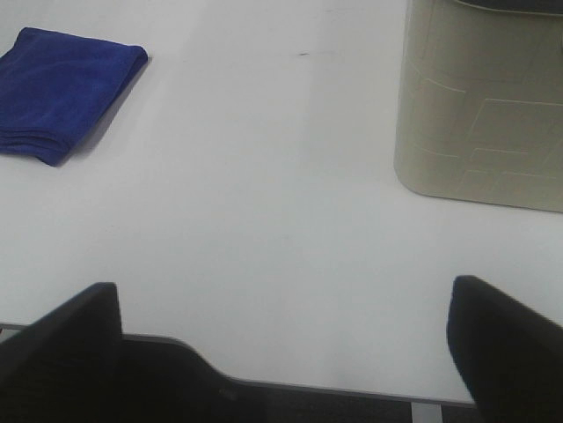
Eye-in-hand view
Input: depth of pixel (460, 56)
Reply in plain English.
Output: In camera coordinates, pixel (460, 56) has a depth of 0.237 m.
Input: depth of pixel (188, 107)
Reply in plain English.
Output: In camera coordinates, pixel (188, 107) has a depth of 0.466 m.
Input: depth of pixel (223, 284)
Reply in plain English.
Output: In camera coordinates, pixel (223, 284) has a depth of 0.353 m.
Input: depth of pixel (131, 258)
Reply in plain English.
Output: In camera coordinates, pixel (131, 258) has a depth of 0.371 m.
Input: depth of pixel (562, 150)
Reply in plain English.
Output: In camera coordinates, pixel (562, 150) has a depth of 0.291 m.
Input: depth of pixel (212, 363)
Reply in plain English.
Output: In camera coordinates, pixel (212, 363) has a depth of 0.320 m.
